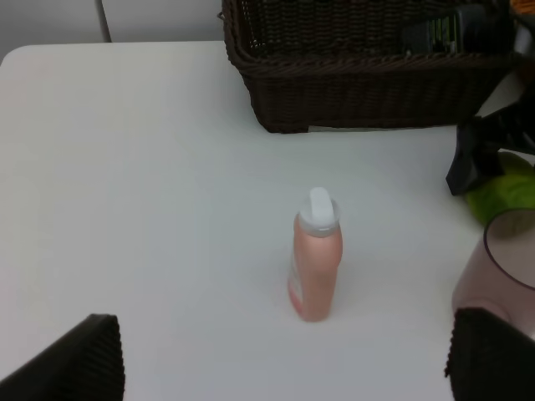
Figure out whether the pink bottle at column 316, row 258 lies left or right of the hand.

right

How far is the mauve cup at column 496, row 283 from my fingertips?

0.257 meters

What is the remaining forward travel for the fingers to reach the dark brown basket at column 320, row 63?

0.361 meters

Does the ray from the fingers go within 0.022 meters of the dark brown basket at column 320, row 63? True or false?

false

